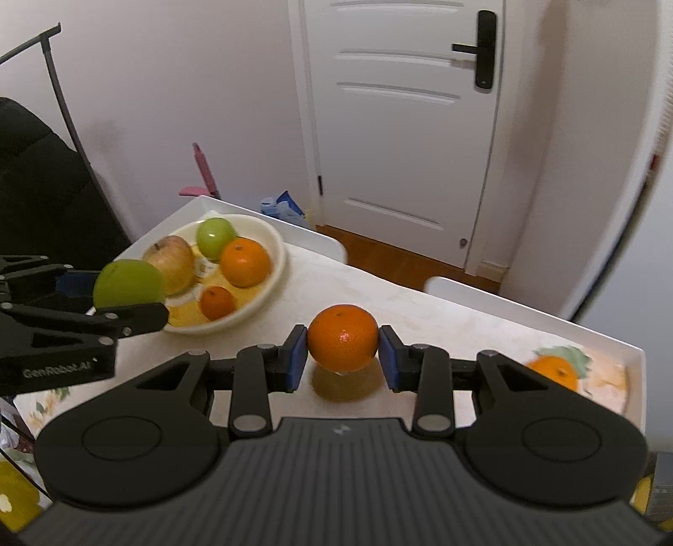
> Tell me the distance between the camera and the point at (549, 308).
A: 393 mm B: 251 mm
A
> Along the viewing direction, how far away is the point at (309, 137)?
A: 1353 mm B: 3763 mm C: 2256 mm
A
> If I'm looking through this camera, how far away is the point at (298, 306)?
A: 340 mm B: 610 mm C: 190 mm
A
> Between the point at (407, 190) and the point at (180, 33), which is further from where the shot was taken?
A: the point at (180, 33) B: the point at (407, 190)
B
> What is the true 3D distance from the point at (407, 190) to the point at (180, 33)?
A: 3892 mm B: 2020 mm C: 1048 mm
C
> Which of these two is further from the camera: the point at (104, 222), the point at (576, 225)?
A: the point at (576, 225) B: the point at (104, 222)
B
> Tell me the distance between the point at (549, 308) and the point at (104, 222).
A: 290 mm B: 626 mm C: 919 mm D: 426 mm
C
